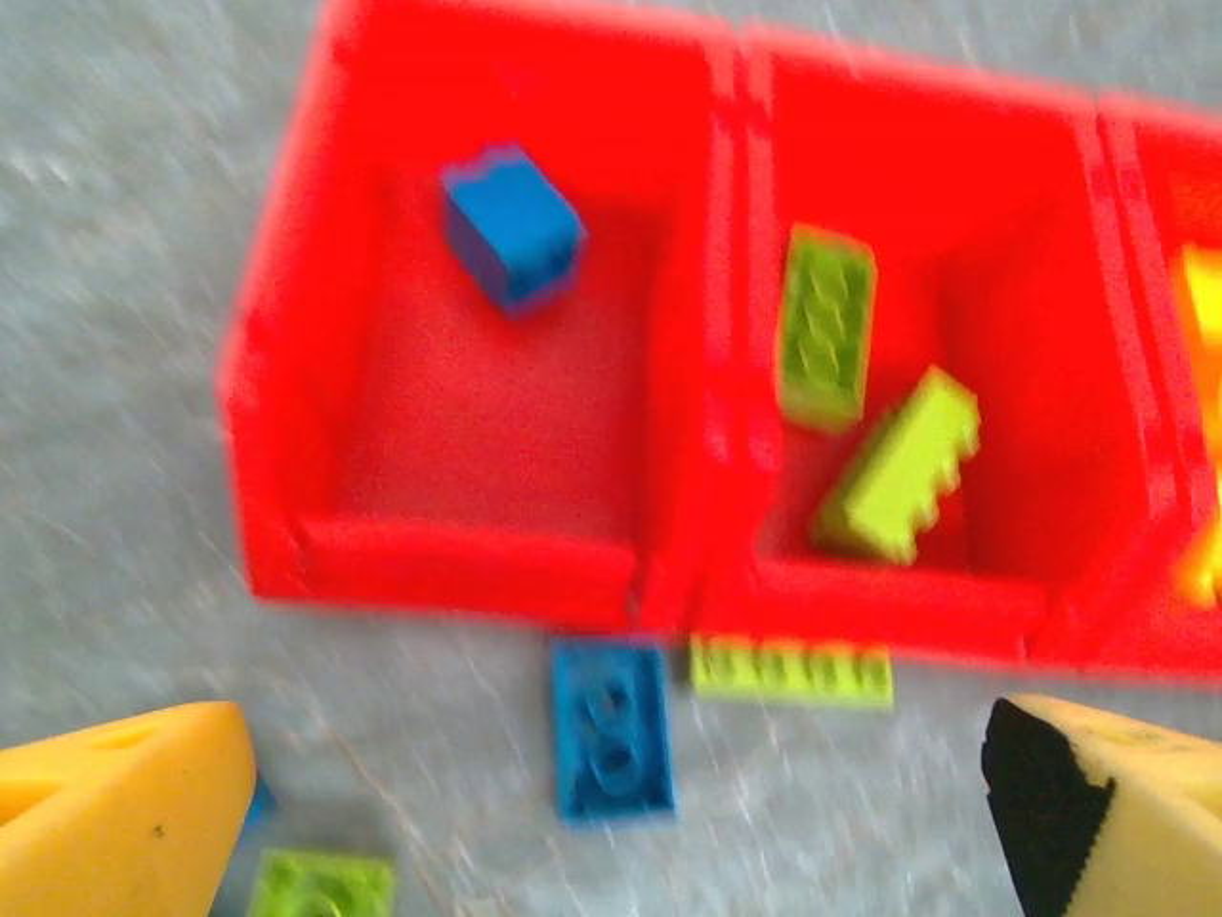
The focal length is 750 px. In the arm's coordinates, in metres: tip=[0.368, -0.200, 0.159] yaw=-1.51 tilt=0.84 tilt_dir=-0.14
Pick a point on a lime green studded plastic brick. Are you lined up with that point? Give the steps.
Lime green studded plastic brick: pixel (884, 501)
Going straight down, the gripper lands at: (520, 744)
Error right in the image ≈ 0.107 m
Error up in the image ≈ 0.070 m
Image right, in the arm's axes = (cos(yaw), sin(yaw)) = (cos(-1.51), sin(-1.51)) = (0.061, -0.998)
Image up, in the arm's axes = (-sin(yaw), cos(yaw)) = (0.998, 0.061)
Move = error right * image right + error up * image up = 0.107 * (0.061, -0.998) + 0.070 * (0.998, 0.061) = (0.076, -0.103) m
Target = tip + move = (0.368, -0.200) + (0.076, -0.103) = (0.444, -0.303) m
Length of the move = sqrt(0.076^2 + (-0.103)^2) = 0.128 m
Lined up (within 0.02 m)? 0.128 >= 0.02, so no
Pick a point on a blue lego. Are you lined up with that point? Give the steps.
Blue lego: pixel (516, 234)
Going straight down, the gripper lands at: (520, 744)
Error right in the image ≈ -0.009 m
Error up in the image ≈ 0.155 m
Image right, in the arm's axes = (cos(yaw), sin(yaw)) = (cos(-1.51), sin(-1.51)) = (0.061, -0.998)
Image up, in the arm's axes = (-sin(yaw), cos(yaw)) = (0.998, 0.061)
Move = error right * image right + error up * image up = -0.009 * (0.061, -0.998) + 0.155 * (0.998, 0.061) = (0.154, 0.018) m
Target = tip + move = (0.368, -0.200) + (0.154, 0.018) = (0.522, -0.182) m
Length of the move = sqrt(0.154^2 + 0.018^2) = 0.155 m
Lined up (within 0.02 m)? 0.155 >= 0.02, so no
